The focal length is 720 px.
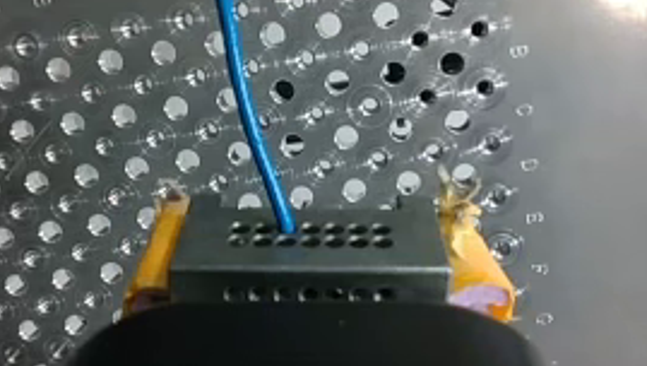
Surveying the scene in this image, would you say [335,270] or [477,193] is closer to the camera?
[335,270]

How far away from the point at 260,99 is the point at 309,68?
0.021m

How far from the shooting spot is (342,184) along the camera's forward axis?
26.7 cm

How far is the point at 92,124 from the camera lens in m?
0.269

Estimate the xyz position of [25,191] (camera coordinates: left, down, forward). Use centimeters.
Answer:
(11.6, 0.3, 27.9)

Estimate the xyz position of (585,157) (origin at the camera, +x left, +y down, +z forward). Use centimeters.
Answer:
(-9.2, -0.9, 25.5)

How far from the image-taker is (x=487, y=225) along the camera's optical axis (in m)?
0.265

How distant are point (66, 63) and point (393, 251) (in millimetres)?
189

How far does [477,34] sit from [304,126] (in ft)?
0.224

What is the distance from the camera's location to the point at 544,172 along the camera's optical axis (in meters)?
0.258

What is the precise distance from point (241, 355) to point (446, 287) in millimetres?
43

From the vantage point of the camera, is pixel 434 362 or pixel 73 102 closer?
pixel 434 362

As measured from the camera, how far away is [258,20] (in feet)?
0.831

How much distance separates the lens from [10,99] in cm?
27.0

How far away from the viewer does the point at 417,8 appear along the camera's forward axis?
0.247 meters

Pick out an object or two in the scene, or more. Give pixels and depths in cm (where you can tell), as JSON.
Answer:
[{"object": "dark connector", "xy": [304, 263], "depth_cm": 11.3}, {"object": "blue cable", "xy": [236, 68]}]

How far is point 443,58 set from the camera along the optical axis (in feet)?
0.822

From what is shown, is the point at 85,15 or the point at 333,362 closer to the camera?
the point at 333,362
